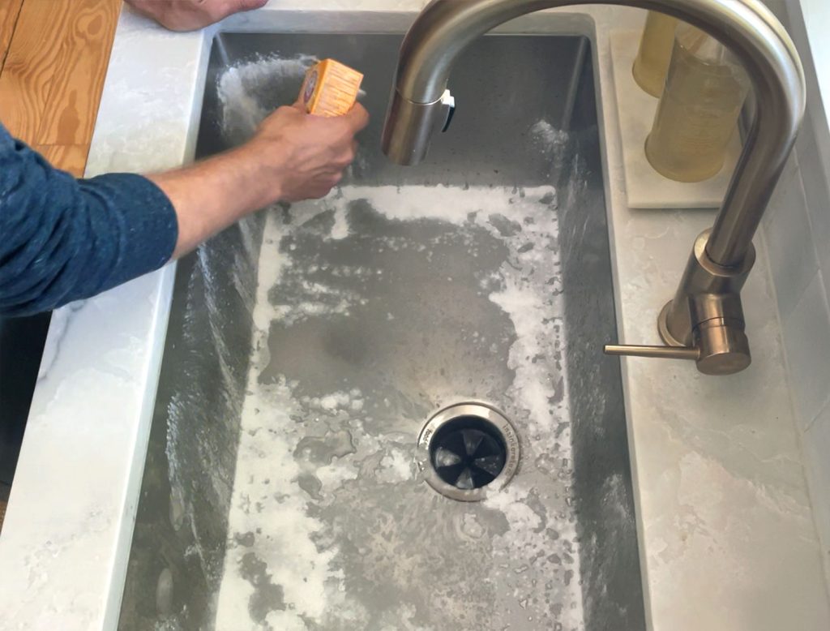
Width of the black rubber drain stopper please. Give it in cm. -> 8.1 cm
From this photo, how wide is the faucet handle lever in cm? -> 0.8 cm
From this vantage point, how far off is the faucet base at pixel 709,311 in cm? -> 88.8 cm
